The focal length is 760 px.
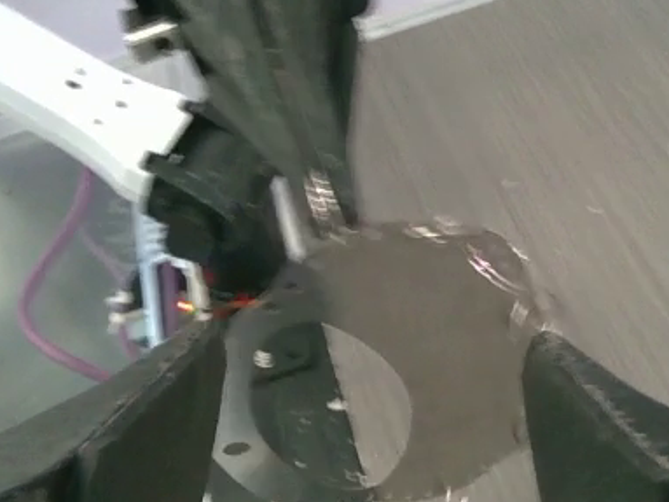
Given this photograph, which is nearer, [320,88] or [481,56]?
[320,88]

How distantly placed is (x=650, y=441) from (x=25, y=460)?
73 millimetres

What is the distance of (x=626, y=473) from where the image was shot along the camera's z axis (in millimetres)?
95

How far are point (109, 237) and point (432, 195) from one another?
0.272m

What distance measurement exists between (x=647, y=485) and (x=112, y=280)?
0.572m

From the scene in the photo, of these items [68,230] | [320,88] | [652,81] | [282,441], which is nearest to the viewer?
[320,88]

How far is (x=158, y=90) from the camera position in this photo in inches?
18.73

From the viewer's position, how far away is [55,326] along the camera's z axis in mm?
604

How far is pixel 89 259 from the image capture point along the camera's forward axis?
0.635 meters

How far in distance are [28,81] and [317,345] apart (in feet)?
0.823

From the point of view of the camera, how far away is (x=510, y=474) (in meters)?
0.456

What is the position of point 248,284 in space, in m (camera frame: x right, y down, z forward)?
(-0.061, 0.024, 0.555)

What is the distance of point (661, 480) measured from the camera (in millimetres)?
83

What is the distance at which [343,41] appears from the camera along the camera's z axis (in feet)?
0.755

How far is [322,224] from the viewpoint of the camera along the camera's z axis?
194 mm

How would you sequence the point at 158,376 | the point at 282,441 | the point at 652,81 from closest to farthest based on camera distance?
the point at 158,376
the point at 282,441
the point at 652,81

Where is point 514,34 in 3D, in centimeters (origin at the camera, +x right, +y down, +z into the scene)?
(16.5, -19.8, 68.1)

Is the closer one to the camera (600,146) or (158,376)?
(158,376)

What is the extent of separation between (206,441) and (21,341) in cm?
49.8

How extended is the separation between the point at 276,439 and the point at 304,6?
369mm

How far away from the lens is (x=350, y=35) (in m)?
0.236

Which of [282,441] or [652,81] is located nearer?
[282,441]

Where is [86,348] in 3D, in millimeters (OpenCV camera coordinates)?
(-186, 74, 583)
